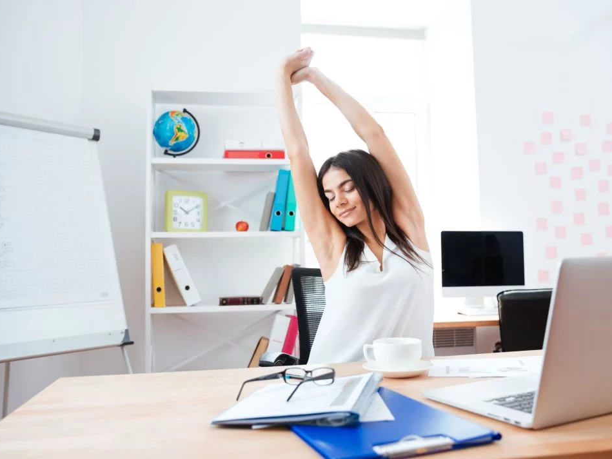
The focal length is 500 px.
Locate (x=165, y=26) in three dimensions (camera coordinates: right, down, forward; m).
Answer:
(-0.83, -1.20, 2.94)

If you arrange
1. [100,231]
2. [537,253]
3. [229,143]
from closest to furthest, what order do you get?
1. [100,231]
2. [229,143]
3. [537,253]

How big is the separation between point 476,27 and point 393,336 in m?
2.47

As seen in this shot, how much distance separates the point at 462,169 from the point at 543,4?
3.98ft

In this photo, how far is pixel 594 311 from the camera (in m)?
0.62

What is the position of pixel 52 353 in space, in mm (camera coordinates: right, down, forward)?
(-990, 485, 1943)

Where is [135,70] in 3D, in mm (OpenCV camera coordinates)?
(-994, -925, 2895)

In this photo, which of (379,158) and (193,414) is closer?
(193,414)

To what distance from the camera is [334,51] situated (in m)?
3.57

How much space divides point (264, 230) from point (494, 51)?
6.21 feet

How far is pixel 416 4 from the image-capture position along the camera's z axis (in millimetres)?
3377

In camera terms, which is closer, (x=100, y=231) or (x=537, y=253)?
(x=100, y=231)

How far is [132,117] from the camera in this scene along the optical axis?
112 inches

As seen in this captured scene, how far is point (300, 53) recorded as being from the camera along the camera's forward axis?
1.82 metres

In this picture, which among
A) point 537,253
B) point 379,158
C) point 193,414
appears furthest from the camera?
point 537,253

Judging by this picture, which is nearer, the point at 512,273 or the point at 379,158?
the point at 379,158

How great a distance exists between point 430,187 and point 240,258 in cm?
150

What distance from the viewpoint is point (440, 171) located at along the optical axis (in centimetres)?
348

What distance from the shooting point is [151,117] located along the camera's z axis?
259 centimetres

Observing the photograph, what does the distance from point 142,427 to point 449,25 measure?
3.39 m

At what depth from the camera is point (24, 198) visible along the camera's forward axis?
1.95 meters

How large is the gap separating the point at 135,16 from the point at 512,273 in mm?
2643

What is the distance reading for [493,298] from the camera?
309 cm
